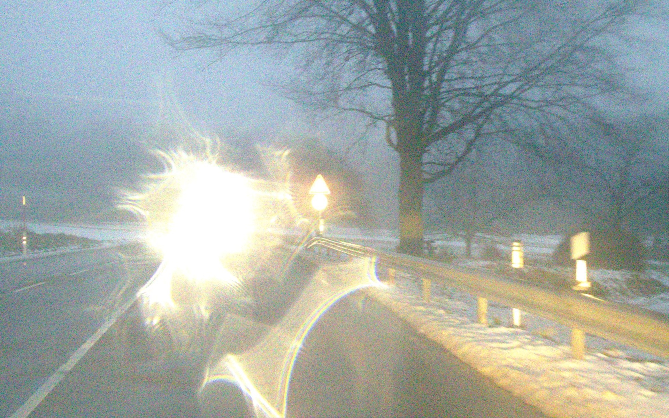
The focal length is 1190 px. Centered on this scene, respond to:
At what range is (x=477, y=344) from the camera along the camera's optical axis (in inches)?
488

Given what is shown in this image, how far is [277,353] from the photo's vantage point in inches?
493

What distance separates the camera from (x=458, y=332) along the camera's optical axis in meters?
13.4

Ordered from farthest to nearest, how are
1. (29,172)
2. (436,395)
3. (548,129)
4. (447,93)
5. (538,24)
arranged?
(29,172) > (548,129) > (447,93) > (538,24) > (436,395)

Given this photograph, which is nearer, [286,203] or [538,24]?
[538,24]

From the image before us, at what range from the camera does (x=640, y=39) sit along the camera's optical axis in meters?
26.0

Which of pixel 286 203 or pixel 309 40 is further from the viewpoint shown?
pixel 286 203

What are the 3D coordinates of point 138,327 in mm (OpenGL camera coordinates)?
(-2436, -1539, -15030)

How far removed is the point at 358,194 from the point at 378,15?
730 inches

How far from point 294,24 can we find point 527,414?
19915 millimetres

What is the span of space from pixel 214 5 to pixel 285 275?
2028 centimetres

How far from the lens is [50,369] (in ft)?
36.8

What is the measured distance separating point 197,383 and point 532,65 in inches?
720

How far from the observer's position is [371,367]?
1157cm

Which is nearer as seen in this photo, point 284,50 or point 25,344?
point 25,344

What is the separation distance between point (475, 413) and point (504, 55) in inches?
811

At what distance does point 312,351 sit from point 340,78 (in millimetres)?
17699

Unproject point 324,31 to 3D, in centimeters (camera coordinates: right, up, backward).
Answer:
(-19, 409, -2844)

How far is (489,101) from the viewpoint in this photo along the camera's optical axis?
25.7 m

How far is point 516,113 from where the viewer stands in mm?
27377

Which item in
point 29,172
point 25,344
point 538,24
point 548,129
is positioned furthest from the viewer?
point 29,172

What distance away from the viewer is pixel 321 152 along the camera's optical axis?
45.8 meters

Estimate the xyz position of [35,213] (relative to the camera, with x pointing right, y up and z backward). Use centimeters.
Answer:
(-1108, -31, -4451)
